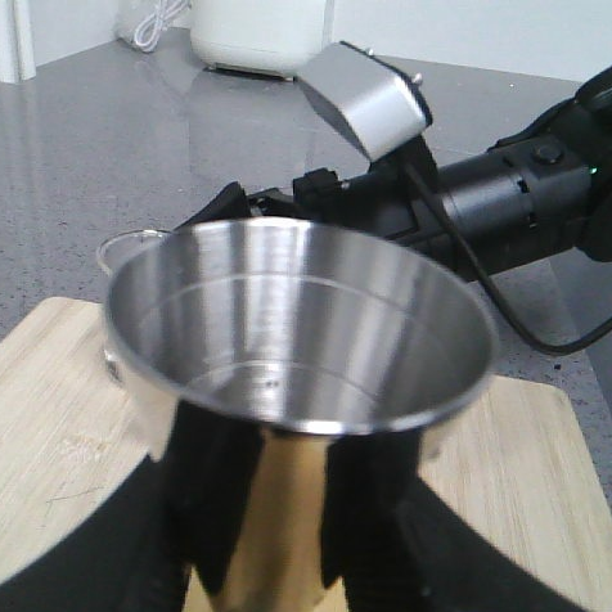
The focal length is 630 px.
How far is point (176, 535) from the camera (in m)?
0.082
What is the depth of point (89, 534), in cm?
7.6
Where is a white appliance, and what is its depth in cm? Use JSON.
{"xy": [268, 37], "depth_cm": 91.5}
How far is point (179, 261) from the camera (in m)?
0.089
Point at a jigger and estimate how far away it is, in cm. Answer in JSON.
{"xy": [291, 352], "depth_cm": 10.1}
